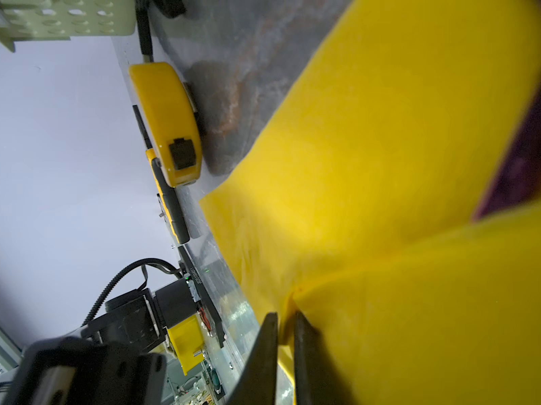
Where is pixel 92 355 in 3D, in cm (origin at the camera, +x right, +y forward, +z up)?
(-8.1, 11.2, -6.6)

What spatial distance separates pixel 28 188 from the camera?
19.44 inches

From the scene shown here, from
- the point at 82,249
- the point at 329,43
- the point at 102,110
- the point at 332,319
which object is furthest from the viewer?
the point at 82,249

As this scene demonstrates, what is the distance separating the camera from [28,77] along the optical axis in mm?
426

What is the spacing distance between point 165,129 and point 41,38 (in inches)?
5.90

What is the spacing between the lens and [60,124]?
18.61 inches

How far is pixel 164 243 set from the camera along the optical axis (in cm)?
71.6

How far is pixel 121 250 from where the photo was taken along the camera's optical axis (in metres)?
0.651

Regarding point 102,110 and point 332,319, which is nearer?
point 332,319

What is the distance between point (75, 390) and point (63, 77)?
54.2 centimetres

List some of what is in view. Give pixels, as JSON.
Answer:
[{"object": "paper napkin", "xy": [379, 158]}, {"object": "utensils", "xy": [526, 164]}]

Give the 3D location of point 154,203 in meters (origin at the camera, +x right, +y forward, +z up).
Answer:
(-0.315, 0.646, 0.000)

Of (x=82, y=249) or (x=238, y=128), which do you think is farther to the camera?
(x=82, y=249)

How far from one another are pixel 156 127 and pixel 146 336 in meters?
0.331

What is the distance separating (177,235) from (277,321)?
0.262m

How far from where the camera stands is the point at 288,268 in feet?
0.298

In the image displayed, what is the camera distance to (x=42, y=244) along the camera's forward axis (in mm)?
549

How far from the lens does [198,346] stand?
78.7cm
